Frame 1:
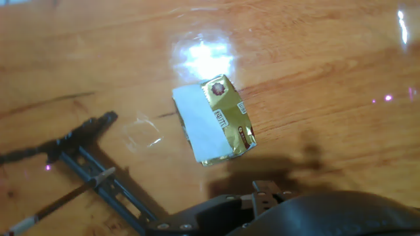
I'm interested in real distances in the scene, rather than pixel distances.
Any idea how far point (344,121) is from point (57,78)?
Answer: Approx. 0.477 m.
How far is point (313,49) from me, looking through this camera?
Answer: Approx. 0.481 m.
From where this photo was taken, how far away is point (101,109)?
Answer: Approx. 0.493 m.
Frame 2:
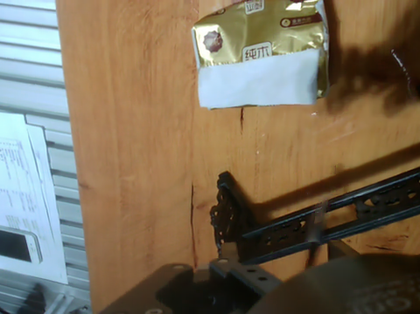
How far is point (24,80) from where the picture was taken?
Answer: Approx. 0.511 m.
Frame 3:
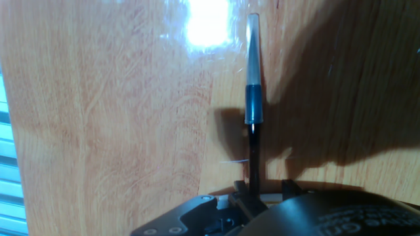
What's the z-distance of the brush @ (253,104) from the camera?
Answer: Approx. 0.195 m.
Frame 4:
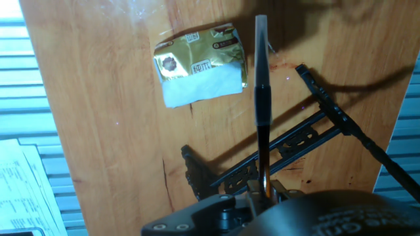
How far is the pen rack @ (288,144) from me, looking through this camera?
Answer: Approx. 0.448 m.
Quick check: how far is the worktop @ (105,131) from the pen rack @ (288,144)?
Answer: Approx. 0.304 m.
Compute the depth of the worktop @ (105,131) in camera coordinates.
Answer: Approx. 0.507 m.
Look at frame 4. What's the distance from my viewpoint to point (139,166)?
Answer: Approx. 0.549 m.
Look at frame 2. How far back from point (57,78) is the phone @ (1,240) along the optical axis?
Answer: Approx. 0.173 m.
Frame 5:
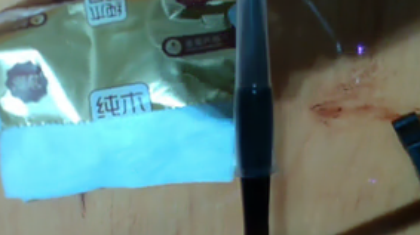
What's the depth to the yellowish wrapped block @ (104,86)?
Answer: Approx. 0.302 m.
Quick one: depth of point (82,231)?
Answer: Approx. 0.410 m.
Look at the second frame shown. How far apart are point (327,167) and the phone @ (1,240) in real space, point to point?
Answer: Approx. 0.544 m.
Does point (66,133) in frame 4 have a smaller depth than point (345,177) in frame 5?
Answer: Nope.
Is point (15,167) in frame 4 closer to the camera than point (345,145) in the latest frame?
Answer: Nope.
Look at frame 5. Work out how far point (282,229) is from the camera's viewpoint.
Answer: Approx. 0.426 m.
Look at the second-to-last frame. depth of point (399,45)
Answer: Approx. 0.486 m.
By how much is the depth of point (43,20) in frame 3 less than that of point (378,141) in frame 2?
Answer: 0.221 m.
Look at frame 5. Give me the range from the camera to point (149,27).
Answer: Approx. 0.300 m.
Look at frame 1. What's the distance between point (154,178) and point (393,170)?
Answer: Approx. 0.394 m.
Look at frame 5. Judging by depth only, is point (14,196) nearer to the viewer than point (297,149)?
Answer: Yep.
